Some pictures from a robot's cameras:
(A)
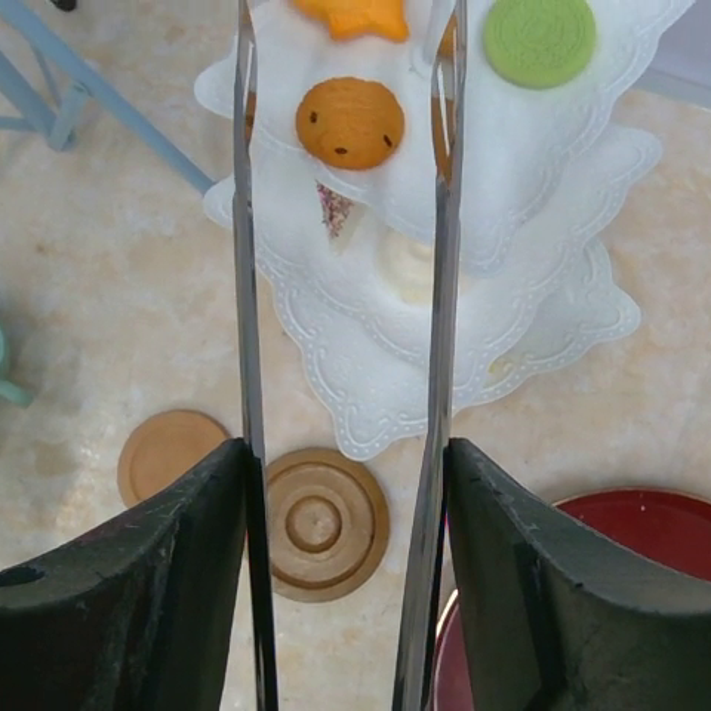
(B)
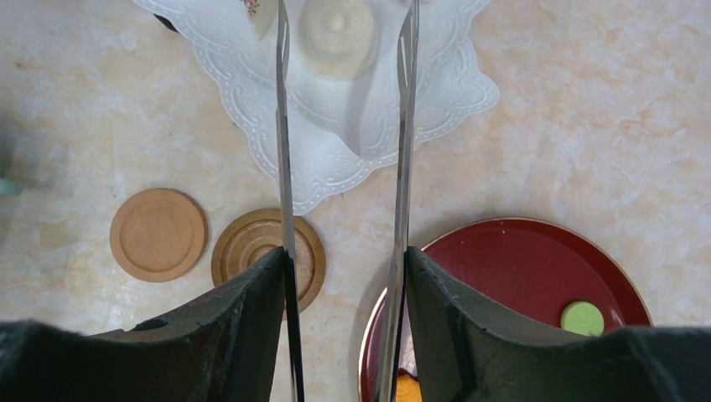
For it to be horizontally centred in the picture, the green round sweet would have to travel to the left.
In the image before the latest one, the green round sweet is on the right.
